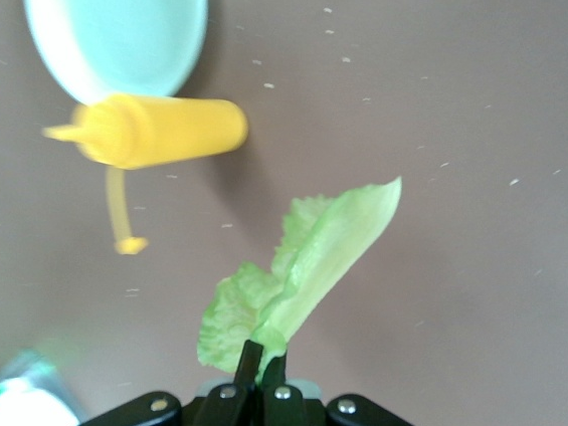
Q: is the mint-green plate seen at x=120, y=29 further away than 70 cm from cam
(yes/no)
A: no
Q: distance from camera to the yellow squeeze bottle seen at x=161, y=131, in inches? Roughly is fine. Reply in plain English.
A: The distance between the lens and the yellow squeeze bottle seen at x=161, y=131 is 10 in.
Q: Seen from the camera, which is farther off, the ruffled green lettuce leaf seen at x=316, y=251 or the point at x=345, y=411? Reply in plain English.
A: As for the ruffled green lettuce leaf seen at x=316, y=251 and the point at x=345, y=411, the farther away is the ruffled green lettuce leaf seen at x=316, y=251.
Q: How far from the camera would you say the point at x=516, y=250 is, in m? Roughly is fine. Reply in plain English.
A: Looking through the camera, the point at x=516, y=250 is about 0.30 m away.
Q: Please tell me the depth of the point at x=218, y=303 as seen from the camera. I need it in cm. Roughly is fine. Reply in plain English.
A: Measured from the camera, the point at x=218, y=303 is 18 cm away.
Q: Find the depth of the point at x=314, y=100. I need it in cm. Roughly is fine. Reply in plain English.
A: The estimated depth of the point at x=314, y=100 from the camera is 33 cm.
